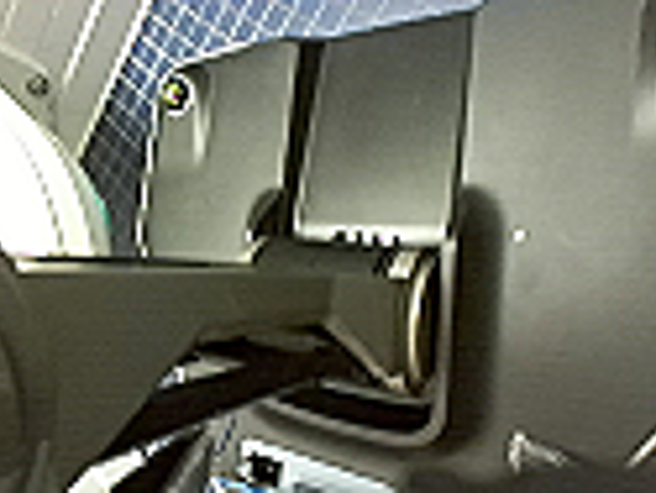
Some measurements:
Depth to the surface at x=380, y=222, please. Give it in millimeters.

It's roughly 526 mm from the lens.

At what distance from the camera does the surface at x=637, y=390 appear? Give it in millimeters.

The camera is 383 mm from the surface at x=637, y=390.

Is the distance from the camera to the surface at x=286, y=165 greater than the distance to the surface at x=60, y=123?

nope

distance from camera to the surface at x=165, y=207? Give it in millimeters.

The surface at x=165, y=207 sits about 627 mm away.

From this vantage point, how far off is the surface at x=427, y=385? Give it in millimeters.

Roughly 429 mm from the viewpoint.

Let me know the depth of the surface at x=338, y=191. Give it in millimeters.

The surface at x=338, y=191 sits about 549 mm away.

